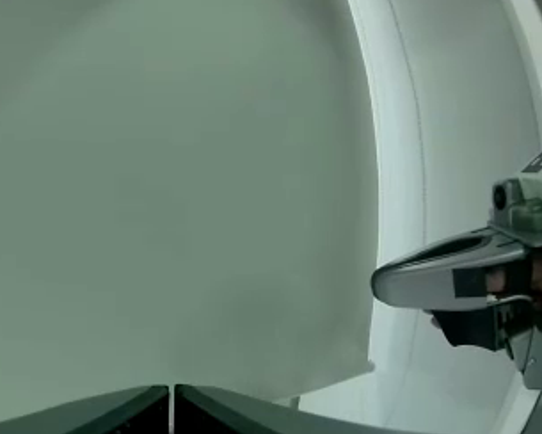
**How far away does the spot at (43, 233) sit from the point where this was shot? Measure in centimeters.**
roughly 18.0 centimeters

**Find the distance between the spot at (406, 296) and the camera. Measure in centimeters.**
roughly 19.4 centimeters

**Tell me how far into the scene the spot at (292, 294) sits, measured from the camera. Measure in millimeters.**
roughly 325 millimeters

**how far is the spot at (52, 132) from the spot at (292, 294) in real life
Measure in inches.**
roughly 12.2 inches

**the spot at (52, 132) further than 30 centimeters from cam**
no

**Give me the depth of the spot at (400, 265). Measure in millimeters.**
roughly 203 millimeters

